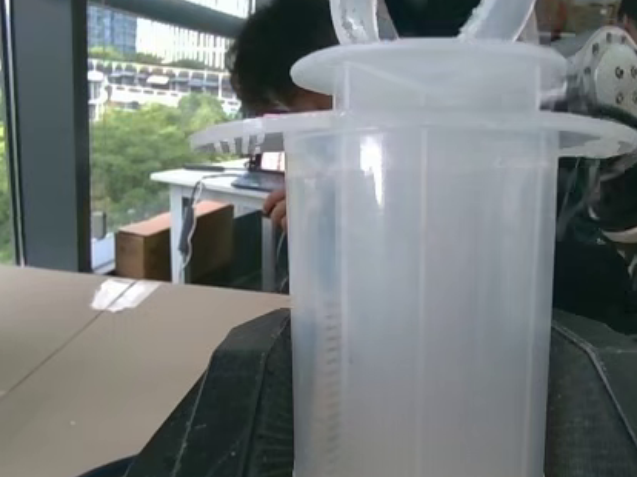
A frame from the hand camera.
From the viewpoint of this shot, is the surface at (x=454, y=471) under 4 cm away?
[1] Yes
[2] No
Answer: [2]
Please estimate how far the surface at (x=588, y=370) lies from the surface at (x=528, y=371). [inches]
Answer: 0.3 in
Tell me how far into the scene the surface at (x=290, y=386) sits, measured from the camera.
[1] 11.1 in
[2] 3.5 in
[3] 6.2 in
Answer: [2]
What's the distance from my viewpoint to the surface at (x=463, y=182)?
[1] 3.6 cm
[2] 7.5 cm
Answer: [2]
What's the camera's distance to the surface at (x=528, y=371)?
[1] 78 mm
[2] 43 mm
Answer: [1]
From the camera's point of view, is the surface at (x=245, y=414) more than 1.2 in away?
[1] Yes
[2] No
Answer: [1]
